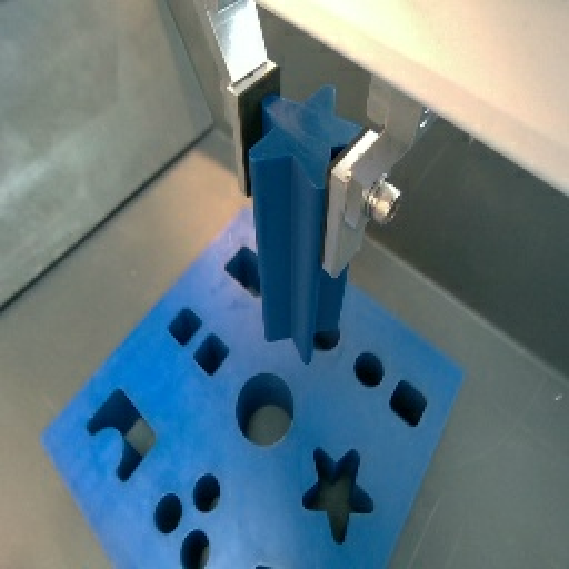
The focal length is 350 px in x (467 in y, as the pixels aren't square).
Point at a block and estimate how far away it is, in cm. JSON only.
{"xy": [192, 423], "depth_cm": 25.5}
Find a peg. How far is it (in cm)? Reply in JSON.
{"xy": [296, 223], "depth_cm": 12.8}
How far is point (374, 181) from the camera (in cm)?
9.9
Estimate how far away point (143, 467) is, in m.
0.242
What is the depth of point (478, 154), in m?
0.280
